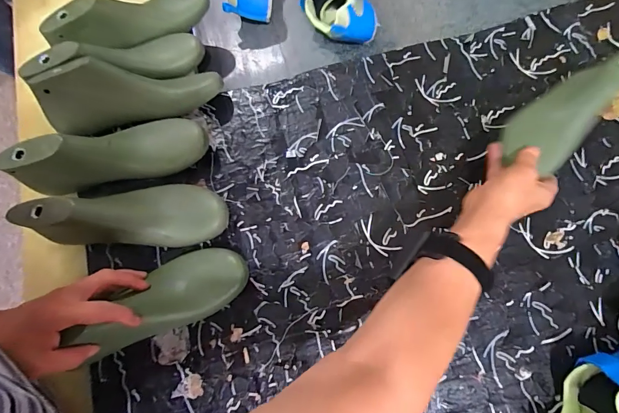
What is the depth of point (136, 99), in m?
0.46
